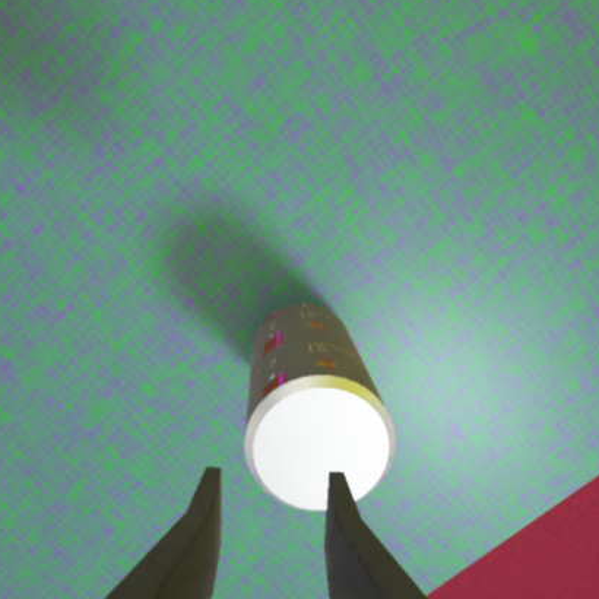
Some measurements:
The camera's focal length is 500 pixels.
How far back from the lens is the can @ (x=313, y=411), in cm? 21.1
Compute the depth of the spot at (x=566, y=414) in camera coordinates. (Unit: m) 0.358
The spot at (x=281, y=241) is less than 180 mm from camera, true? no
